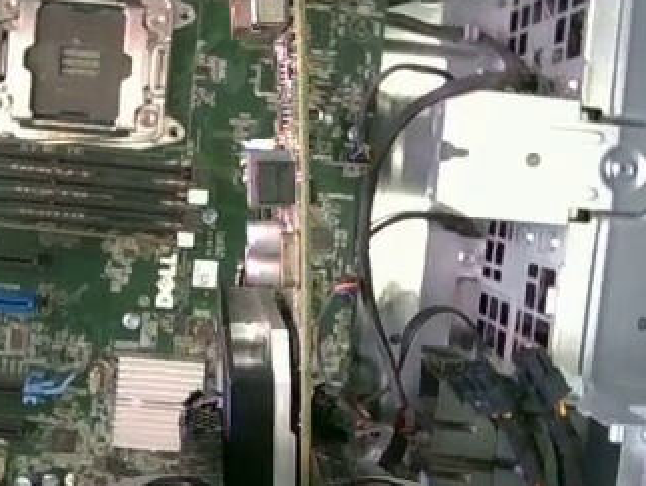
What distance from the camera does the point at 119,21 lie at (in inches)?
14.43

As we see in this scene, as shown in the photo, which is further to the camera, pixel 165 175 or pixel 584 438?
pixel 165 175

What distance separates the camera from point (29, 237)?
0.371 m

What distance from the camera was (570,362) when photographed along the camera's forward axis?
0.334 m

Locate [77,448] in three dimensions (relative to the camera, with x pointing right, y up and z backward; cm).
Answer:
(-12.2, -10.2, -38.6)

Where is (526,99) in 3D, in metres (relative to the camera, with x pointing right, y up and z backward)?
(0.079, 0.057, -0.317)

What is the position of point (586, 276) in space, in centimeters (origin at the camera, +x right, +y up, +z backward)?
(10.5, -1.3, -33.2)

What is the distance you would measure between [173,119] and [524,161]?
0.164 m

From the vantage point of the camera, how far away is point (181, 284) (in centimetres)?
38.6

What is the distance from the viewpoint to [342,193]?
1.293 feet

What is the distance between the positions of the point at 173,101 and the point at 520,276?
0.181 meters

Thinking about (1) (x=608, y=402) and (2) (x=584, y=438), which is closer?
(1) (x=608, y=402)

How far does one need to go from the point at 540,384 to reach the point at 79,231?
0.201m

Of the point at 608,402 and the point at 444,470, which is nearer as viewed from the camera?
the point at 608,402

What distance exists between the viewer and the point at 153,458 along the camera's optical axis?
0.391m

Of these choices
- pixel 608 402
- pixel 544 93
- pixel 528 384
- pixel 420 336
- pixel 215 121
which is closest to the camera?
pixel 608 402

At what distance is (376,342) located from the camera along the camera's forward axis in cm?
40.3

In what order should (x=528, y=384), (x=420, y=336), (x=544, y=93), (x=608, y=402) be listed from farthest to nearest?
(x=420, y=336)
(x=544, y=93)
(x=528, y=384)
(x=608, y=402)

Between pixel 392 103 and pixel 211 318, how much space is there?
0.140 meters

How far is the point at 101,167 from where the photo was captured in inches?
14.66

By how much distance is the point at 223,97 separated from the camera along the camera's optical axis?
0.380 meters

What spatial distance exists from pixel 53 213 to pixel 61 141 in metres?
0.035

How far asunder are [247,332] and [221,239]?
0.250m
